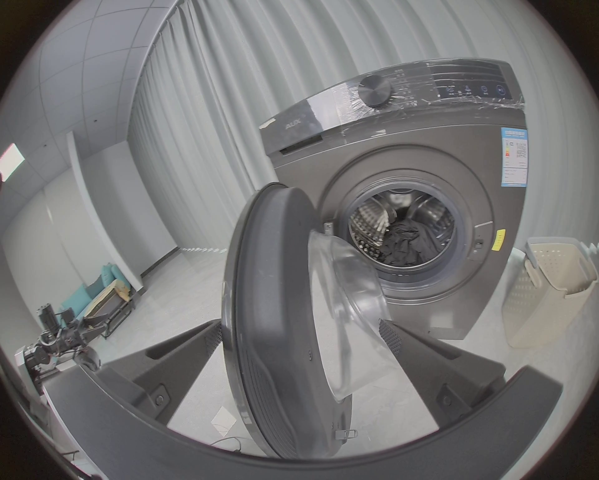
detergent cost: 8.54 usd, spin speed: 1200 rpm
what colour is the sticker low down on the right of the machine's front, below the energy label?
it's yellow.
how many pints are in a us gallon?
there are 8 pints in a us gallon.
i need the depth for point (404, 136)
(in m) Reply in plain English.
Measured from the camera, point (404, 136) is 0.232 m away.
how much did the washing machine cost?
can't tell from the photo
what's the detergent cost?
8.54 usd
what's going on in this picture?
a gripper is in front of an open front-loading washing machine with dark fabric inside, with a light-coloured basket to its right and a pale curtain behind.
